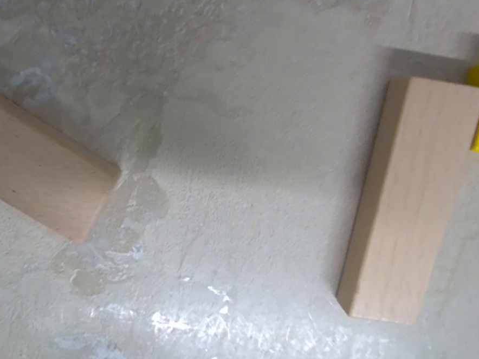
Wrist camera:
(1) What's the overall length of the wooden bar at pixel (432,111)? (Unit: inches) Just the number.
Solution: 3.4
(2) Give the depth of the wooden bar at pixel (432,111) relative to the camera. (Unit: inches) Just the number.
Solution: 5.1
